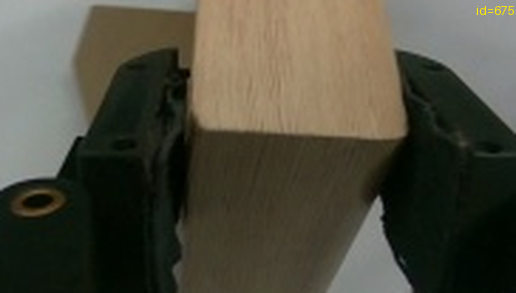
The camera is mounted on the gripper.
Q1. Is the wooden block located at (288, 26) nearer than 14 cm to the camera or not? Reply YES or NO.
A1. YES

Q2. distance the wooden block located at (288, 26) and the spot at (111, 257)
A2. Roughly 3.7 cm

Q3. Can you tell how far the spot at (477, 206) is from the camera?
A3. Roughly 6.9 cm

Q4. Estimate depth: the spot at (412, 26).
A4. Roughly 26.4 cm

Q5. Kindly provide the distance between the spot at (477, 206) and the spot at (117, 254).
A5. Roughly 4.2 cm

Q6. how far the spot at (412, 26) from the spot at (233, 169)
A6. Roughly 20.6 cm

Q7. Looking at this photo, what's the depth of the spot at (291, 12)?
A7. Roughly 8.2 cm

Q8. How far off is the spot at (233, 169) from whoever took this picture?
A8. Roughly 7.8 cm

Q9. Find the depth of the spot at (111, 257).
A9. Roughly 7.5 cm

